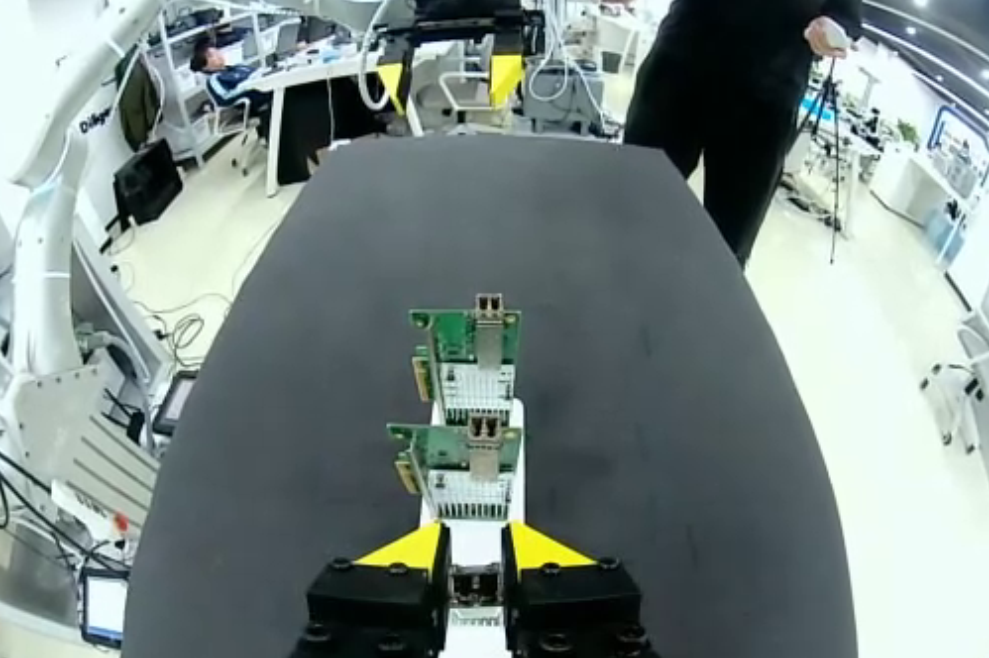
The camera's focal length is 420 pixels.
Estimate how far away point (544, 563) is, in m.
0.09
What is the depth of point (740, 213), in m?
0.90
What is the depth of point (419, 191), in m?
0.59
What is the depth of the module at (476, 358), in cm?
27.6
